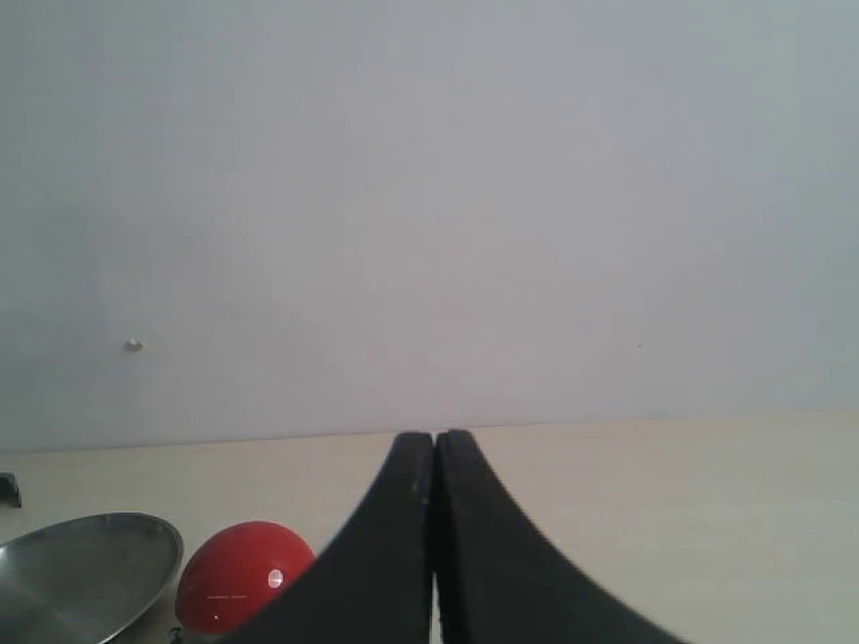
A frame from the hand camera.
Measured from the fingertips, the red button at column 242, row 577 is 34.3 centimetres away.
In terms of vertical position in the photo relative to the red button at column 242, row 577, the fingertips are further up.
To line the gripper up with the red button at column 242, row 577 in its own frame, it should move 11.3 centimetres to the left and 23.2 centimetres down.
